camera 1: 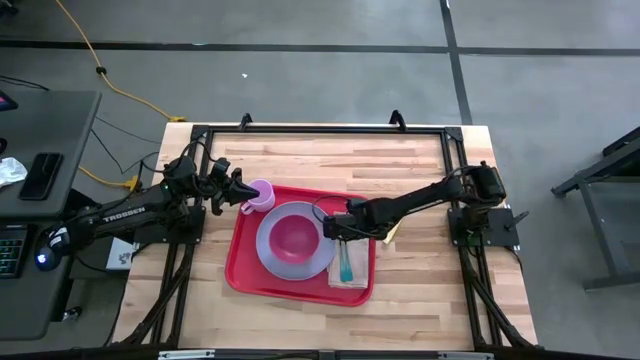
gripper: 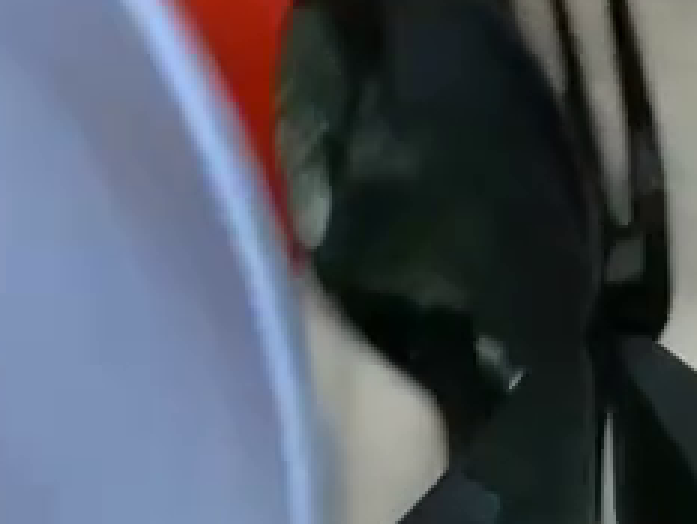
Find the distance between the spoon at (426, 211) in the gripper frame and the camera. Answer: 5.2 in.
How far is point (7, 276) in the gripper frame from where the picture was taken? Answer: 6.5 in.
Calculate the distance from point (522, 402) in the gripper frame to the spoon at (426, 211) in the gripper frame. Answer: 2.0 in.
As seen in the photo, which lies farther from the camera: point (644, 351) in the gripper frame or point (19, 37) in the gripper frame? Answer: Point (19, 37) in the gripper frame.
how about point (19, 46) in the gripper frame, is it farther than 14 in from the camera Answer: No.
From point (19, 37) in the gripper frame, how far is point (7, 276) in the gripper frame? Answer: 1.5 in.
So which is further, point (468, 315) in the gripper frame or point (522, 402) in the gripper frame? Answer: Point (468, 315) in the gripper frame.
